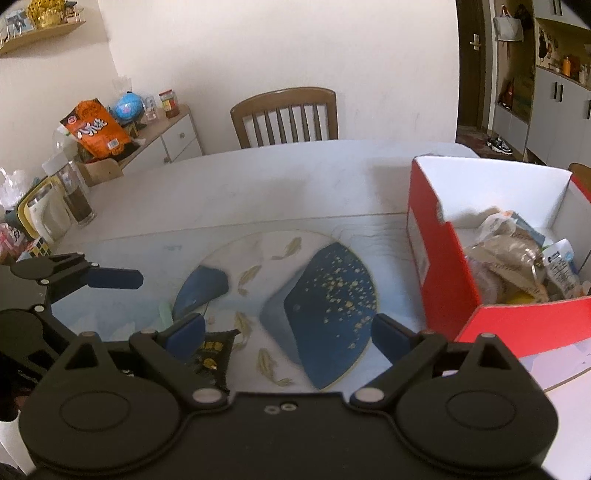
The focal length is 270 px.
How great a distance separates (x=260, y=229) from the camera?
408 mm

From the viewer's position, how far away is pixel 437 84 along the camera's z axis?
94.2cm

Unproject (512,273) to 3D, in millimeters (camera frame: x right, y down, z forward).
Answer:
(217, 20, 202)

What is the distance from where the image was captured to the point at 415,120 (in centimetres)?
109.1

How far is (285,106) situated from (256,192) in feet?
2.568

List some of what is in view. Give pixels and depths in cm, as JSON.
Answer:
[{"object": "wooden chair", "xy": [284, 99], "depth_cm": 104.1}, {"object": "red shoebox", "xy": [443, 281], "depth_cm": 20.7}, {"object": "table", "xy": [259, 185], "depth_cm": 50.4}]

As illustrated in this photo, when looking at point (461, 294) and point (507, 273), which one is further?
point (507, 273)

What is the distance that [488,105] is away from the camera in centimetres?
200.1

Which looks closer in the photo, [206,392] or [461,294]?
[206,392]

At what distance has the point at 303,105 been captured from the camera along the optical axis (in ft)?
3.524

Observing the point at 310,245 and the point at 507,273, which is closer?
the point at 507,273

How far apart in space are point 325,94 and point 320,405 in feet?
3.898

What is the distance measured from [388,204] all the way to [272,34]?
3.273 ft

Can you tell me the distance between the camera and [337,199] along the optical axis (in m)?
0.430

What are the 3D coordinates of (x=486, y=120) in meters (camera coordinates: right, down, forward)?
(2.123, -1.423, 2.134)

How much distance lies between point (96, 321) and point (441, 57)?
145.3 centimetres

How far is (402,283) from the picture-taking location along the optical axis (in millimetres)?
296

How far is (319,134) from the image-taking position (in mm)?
1162
